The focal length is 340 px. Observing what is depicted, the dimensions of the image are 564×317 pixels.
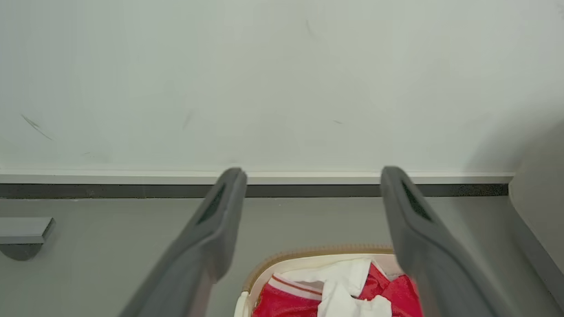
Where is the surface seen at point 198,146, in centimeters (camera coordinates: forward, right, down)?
(66.5, -16.0, -2.4)

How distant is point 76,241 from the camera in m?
0.64

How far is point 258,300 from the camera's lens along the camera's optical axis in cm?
45.7

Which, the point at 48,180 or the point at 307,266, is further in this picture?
the point at 48,180

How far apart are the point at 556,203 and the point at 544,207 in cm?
2.7

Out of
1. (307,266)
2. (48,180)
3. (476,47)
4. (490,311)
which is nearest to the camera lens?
(490,311)

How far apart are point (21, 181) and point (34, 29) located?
1.034 ft

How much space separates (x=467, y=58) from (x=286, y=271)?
479mm

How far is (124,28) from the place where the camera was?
0.52 meters

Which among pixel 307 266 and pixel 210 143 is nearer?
pixel 307 266

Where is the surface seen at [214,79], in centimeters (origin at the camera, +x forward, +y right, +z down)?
(57.9, -11.3, -13.5)

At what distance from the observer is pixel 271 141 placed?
667 millimetres

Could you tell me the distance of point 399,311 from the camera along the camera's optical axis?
42.3cm

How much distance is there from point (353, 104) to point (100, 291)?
0.54 m

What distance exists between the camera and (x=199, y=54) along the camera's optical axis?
0.55 metres

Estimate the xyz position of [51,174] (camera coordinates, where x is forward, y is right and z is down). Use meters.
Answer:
(0.678, -0.447, 0.031)

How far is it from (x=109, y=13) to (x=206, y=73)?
163 mm

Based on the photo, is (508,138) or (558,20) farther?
(508,138)

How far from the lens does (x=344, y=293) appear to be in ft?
1.40

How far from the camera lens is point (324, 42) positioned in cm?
54.7

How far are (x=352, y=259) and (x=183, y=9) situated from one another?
17.51 inches

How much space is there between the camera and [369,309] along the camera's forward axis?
405 millimetres

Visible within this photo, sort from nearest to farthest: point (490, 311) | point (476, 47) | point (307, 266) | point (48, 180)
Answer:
point (490, 311) → point (307, 266) → point (476, 47) → point (48, 180)
